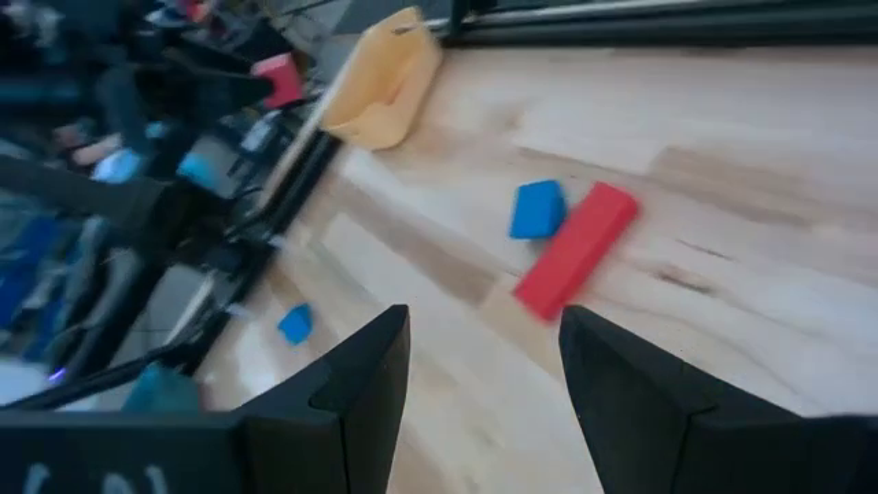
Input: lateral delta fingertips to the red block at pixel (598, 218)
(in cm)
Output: 8.1 centimeters right.
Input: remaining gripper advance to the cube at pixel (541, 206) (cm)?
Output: 18.8 centimeters.
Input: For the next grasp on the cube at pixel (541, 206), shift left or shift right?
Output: Right.
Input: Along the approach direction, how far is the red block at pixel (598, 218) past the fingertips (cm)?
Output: 16.0 centimeters.
